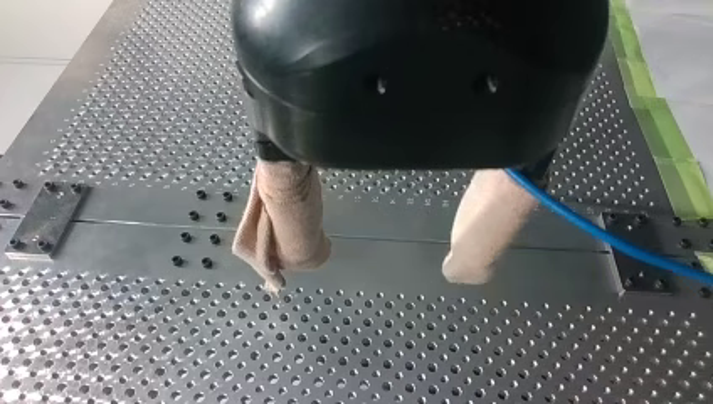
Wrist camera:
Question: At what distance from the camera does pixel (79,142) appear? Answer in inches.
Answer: 24.8 inches

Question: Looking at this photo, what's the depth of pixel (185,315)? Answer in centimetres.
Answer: 48.1 centimetres

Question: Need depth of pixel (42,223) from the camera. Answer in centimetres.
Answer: 54.4 centimetres

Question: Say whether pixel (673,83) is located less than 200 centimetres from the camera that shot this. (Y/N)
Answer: Y

